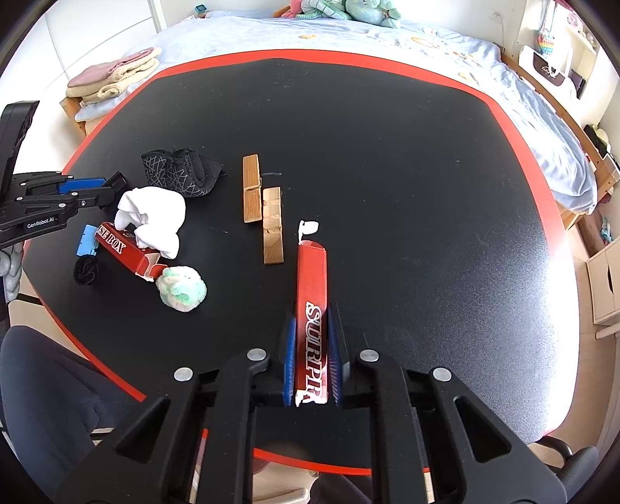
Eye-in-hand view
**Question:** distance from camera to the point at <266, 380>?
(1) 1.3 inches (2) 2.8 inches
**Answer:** (2)

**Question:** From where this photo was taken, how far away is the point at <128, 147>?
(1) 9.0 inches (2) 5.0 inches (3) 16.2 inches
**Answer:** (1)

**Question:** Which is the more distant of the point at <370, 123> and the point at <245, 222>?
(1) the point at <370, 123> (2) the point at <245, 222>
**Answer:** (1)

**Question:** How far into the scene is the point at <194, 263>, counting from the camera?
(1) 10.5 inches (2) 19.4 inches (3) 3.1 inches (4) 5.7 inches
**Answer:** (4)

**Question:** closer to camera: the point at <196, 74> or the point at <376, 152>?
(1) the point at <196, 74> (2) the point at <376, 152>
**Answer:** (2)

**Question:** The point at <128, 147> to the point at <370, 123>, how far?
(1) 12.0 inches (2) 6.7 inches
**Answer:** (1)

